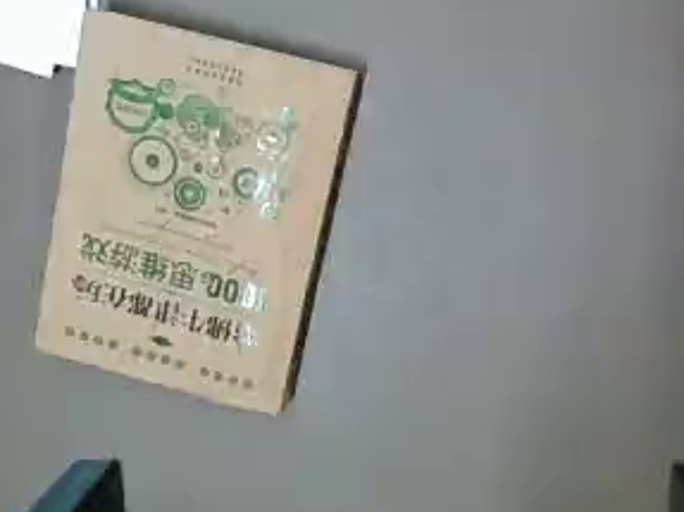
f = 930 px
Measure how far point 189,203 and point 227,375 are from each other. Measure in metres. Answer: 0.116
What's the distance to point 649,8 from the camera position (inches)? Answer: 20.5
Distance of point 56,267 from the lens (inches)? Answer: 25.1
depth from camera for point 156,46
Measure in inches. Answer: 22.4
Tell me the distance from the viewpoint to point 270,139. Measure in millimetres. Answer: 572
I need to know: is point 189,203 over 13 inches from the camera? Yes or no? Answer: yes
